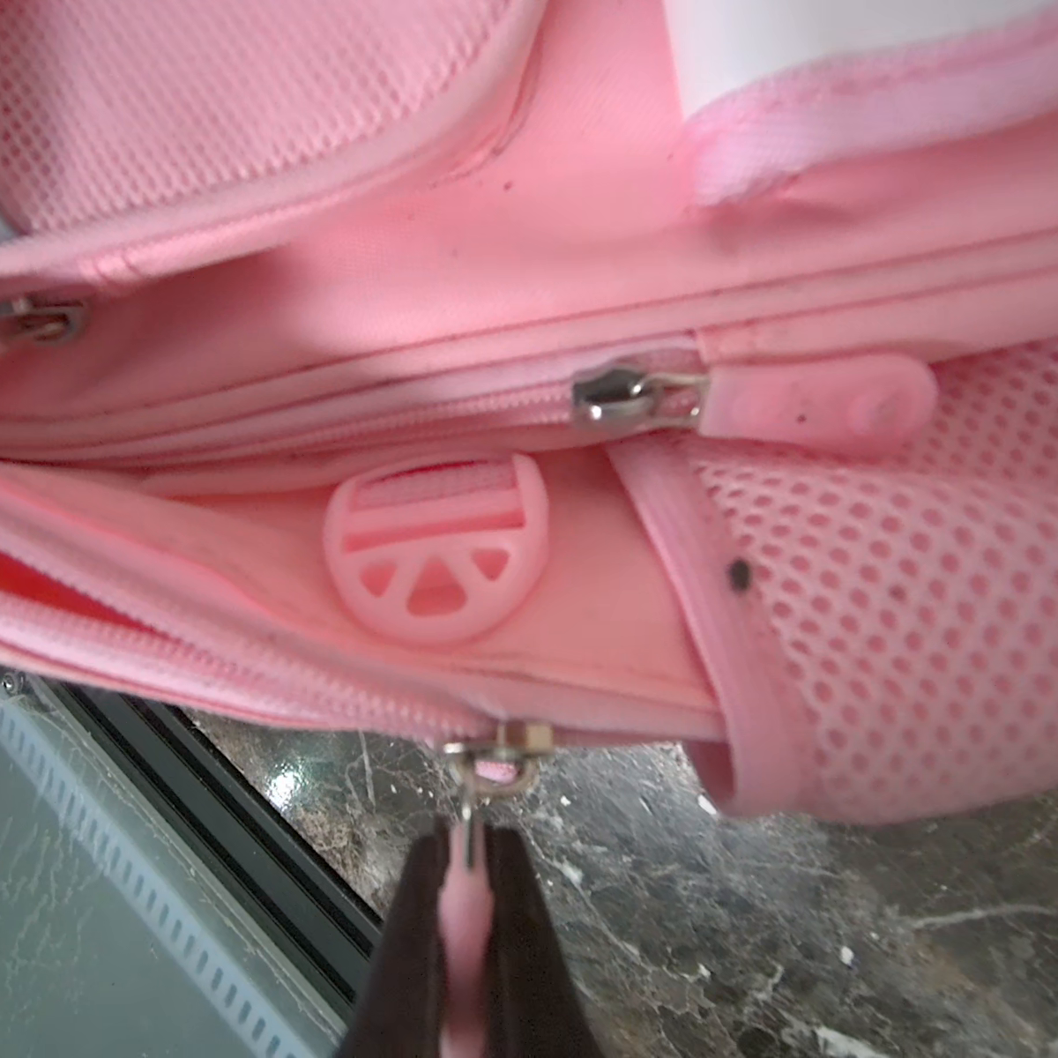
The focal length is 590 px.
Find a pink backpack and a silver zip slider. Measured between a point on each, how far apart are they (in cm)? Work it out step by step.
Pink backpack: at (383, 365), depth ≈ 9.5 cm
Silver zip slider: at (624, 398), depth ≈ 8.9 cm
Offset across the image ≈ 3.7 cm
Depth offset = 9.5 - 8.9 = 0.6 cm
Distance = √(offset across the image² + depth offset²) = √(3.7² + 0.6²) = 3.7 cm
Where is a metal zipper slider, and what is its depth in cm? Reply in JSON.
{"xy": [37, 321], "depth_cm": 9.9}
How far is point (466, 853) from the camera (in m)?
0.082
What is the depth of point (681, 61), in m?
0.080
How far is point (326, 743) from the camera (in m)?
0.272
